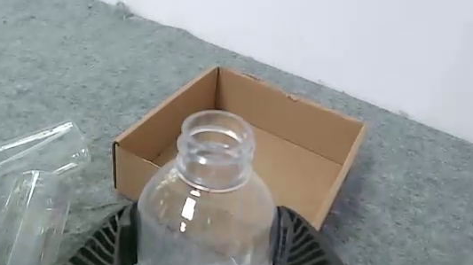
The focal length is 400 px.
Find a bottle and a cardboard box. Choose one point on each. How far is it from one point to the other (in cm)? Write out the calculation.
Bottle: pixel (207, 209), depth ~ 11.4 cm
Cardboard box: pixel (308, 144), depth ~ 39.4 cm
Difference in the image plane ~ 9.9 cm
Depth difference = 39.4 - 11.4 = 28.0 cm
Distance = sqrt(difference in the image plane**2 + depth difference**2) = sqrt(9.9**2 + 28.0**2) = 29.7 cm
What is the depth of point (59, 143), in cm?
36.3
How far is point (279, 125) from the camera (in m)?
0.401
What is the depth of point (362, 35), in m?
0.463
